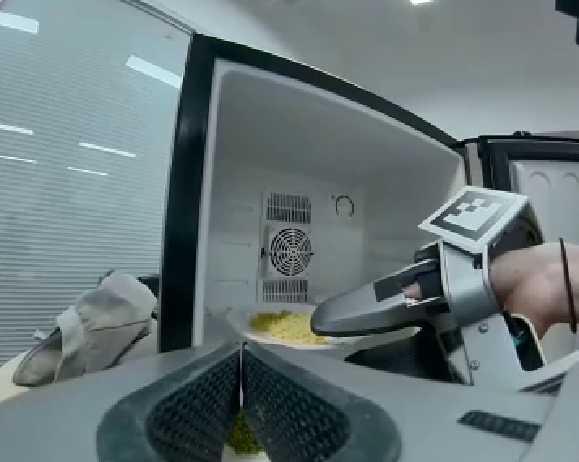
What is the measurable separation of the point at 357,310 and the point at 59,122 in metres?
1.224

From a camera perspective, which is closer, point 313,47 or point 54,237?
point 54,237

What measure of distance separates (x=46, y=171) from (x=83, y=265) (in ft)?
1.415

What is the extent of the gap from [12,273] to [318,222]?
111.4 cm

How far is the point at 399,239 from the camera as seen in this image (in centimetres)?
43.2

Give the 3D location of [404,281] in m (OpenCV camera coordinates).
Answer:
(0.085, 0.037, 0.177)

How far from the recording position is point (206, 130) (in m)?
0.154

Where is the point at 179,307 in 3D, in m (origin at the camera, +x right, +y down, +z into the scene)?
(-0.069, 0.050, 0.143)

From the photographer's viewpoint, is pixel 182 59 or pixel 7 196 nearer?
pixel 7 196

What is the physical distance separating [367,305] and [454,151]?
11.60 inches

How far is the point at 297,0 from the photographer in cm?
188.8

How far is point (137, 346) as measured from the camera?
0.409 meters

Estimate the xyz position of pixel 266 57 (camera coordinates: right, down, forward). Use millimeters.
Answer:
(-14, -146, 179)

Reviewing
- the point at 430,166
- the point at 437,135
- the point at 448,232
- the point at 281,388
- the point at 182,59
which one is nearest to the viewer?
the point at 281,388

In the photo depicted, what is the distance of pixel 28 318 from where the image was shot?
60.8 centimetres

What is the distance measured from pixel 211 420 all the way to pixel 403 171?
0.424 metres

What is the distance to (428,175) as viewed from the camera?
14.87 inches

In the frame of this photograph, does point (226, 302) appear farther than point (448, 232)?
Yes

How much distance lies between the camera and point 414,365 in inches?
6.64

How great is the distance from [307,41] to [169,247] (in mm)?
2882

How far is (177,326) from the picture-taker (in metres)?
0.142

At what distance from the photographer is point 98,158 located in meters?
0.832

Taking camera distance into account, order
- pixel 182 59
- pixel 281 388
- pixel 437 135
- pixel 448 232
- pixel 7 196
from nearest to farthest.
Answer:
pixel 281 388, pixel 448 232, pixel 437 135, pixel 7 196, pixel 182 59
